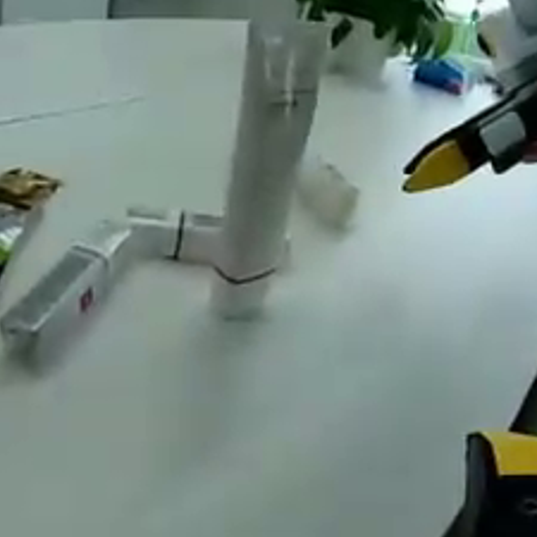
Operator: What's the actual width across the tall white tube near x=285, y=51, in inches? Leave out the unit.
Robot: 1.5
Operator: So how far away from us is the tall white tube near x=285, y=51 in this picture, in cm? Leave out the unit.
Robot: 24.2
